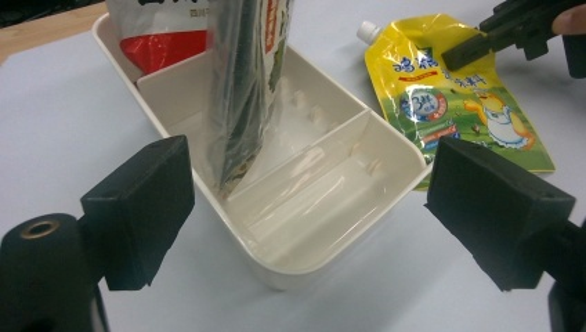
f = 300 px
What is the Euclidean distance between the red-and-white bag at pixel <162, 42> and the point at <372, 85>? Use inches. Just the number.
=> 8.3
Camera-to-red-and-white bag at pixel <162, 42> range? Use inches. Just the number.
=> 9.0
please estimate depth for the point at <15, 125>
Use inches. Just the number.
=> 10.7
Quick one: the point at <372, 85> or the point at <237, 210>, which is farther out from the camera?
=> point at <372, 85>
